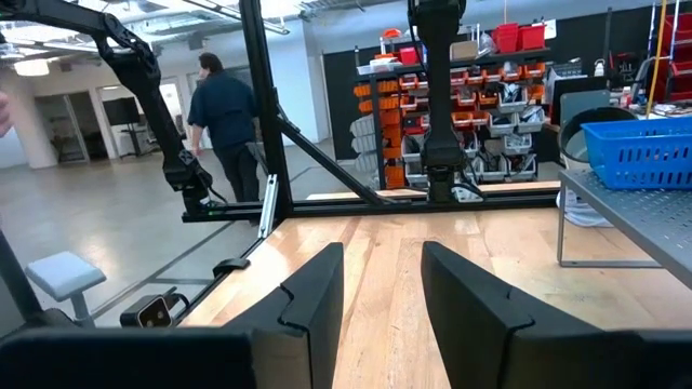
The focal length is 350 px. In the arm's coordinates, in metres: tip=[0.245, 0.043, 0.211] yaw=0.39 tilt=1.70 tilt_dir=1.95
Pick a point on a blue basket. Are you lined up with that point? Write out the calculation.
Blue basket: pixel (640, 149)
Going straight down, the gripper lands: below the image
Offset right in the image: about 0.281 m
Offset up in the image: about 0.246 m
Image right, in the arm's axes = (cos(yaw), sin(yaw)) = (cos(0.39), sin(0.39)) = (0.925, 0.380)
Image up, in the arm's axes = (-sin(yaw), cos(yaw)) = (-0.380, 0.925)
Move = offset right * image right + offset up * image up = 0.281 * (0.925, 0.380) + 0.246 * (-0.380, 0.925) = (0.166, 0.334) m
New position = tip + move = (0.245, 0.043) + (0.166, 0.334) = (0.411, 0.377) m
Distance to move = sqrt(0.166^2 + 0.334^2) = 0.373 m
Lined up (within 0.02 m)? 0.373 >= 0.02, so no
